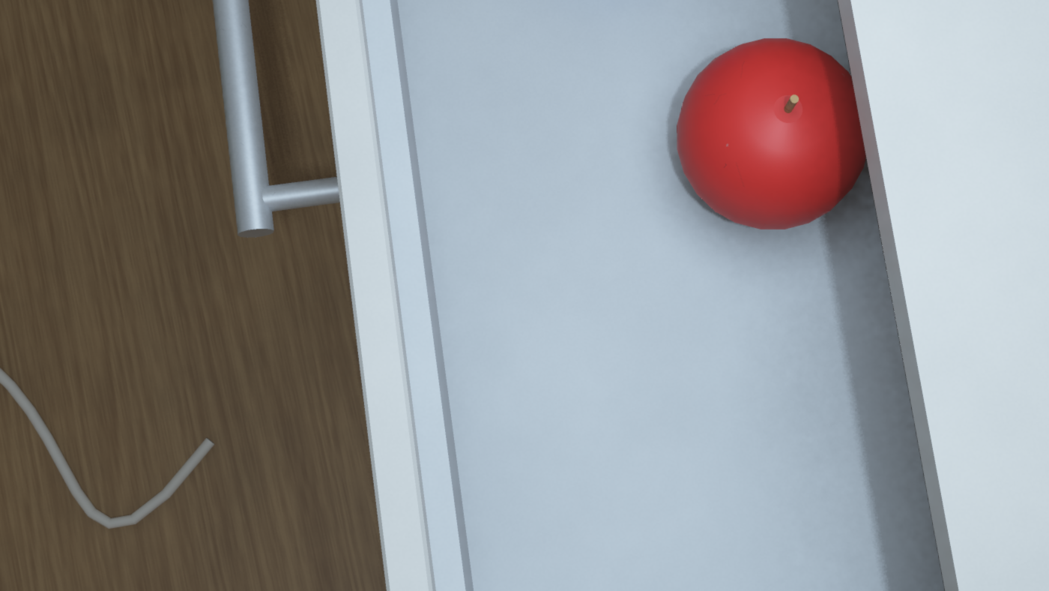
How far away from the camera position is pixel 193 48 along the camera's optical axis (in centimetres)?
83.2

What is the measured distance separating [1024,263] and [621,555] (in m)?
0.16

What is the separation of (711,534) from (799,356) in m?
0.07

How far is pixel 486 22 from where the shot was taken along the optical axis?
19.70 inches

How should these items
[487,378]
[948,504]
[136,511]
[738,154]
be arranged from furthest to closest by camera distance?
[136,511]
[487,378]
[738,154]
[948,504]

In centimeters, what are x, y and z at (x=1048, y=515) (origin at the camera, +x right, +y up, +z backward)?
(13.4, -5.6, -37.6)

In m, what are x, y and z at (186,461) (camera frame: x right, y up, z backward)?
(-0.180, -0.089, -0.788)

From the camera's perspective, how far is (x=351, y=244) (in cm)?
40.1

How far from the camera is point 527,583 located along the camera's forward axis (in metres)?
0.47

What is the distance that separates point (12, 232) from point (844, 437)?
51.8 centimetres

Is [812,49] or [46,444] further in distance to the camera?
[46,444]

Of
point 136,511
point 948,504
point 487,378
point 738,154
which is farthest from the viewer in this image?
point 136,511

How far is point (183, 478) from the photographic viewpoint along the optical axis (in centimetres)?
78.6

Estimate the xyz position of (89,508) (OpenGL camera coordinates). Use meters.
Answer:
(-0.231, -0.113, -0.783)

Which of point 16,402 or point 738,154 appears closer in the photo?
point 738,154

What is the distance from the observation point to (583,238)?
0.49 meters

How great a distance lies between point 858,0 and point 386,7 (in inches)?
5.28

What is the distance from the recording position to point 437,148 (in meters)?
0.49

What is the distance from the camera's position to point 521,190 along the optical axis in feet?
1.61

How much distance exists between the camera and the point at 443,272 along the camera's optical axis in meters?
0.49

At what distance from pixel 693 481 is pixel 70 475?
1.415 feet

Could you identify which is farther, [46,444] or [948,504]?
[46,444]

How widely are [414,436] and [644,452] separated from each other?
103 millimetres
